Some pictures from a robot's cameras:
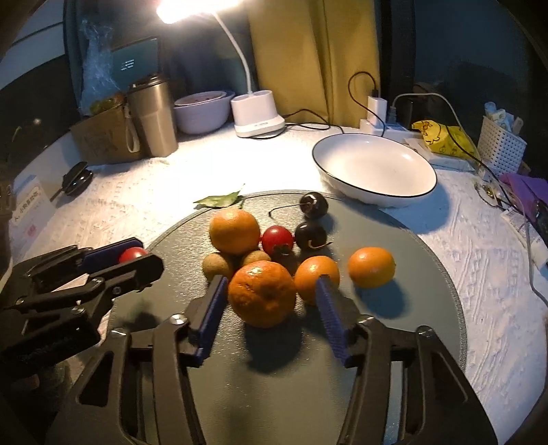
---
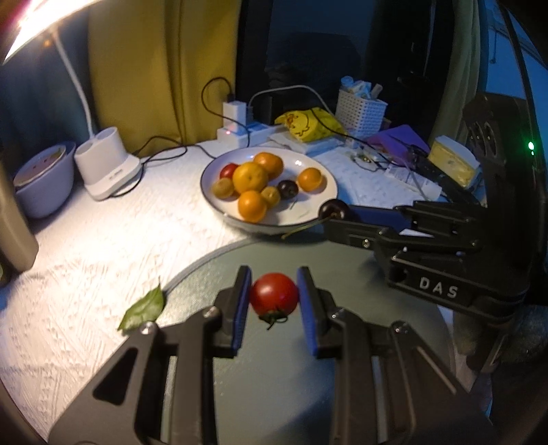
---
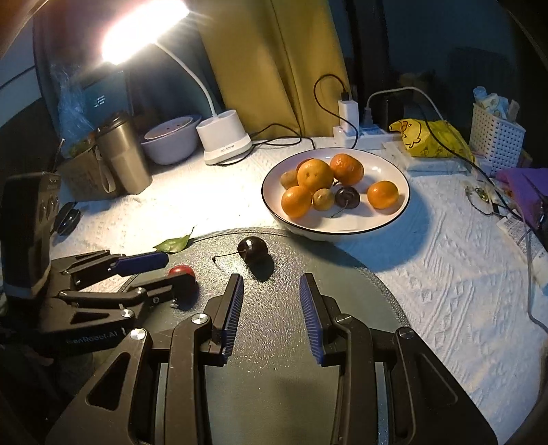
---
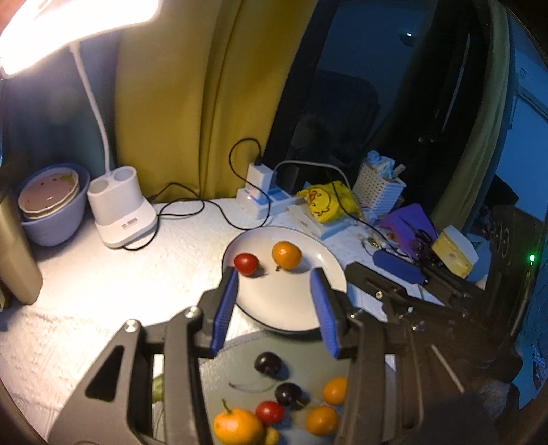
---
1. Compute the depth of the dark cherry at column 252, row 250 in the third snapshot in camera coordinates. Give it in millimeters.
Its depth is about 187 mm.
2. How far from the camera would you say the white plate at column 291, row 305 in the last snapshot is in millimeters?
Maybe 262 mm.
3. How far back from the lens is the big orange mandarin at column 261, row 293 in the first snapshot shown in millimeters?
Its depth is about 118 mm.
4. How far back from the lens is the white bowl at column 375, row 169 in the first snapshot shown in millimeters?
The white bowl at column 375, row 169 in the first snapshot shown sits about 269 mm away.
